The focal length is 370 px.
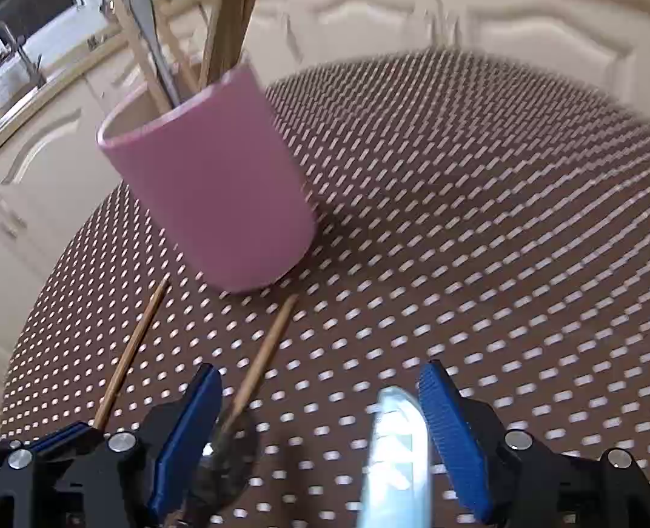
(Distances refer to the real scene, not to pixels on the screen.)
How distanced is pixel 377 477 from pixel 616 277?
152 millimetres

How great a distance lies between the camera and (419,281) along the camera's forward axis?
182mm

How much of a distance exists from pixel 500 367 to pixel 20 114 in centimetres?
115.3

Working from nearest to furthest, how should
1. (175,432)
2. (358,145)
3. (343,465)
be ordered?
(175,432) → (343,465) → (358,145)

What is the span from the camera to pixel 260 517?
12.9 cm

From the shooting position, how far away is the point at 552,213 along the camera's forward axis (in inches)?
7.23

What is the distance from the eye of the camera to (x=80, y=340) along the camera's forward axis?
0.722ft

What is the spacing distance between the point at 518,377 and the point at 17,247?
121.4 centimetres

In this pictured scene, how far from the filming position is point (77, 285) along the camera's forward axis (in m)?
0.261

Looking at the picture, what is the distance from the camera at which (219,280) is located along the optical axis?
7.98 inches

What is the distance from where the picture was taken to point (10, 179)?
29.40 inches

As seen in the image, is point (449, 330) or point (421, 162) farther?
point (421, 162)

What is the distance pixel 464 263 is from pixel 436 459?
0.097 m

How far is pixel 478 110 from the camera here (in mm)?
259

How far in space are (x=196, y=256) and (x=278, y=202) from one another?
5.4cm

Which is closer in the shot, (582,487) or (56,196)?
(582,487)

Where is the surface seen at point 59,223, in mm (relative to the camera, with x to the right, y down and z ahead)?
(-799, -125, 918)

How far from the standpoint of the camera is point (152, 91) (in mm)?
174

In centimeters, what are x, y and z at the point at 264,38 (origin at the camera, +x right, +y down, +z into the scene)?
(-17.0, -64.1, 91.3)

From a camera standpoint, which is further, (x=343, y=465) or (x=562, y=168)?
(x=562, y=168)

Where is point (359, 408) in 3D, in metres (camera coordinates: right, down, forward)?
(0.015, 0.061, 0.151)

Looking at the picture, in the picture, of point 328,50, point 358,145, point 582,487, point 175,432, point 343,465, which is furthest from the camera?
point 328,50

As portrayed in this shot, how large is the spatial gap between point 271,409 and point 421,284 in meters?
0.093
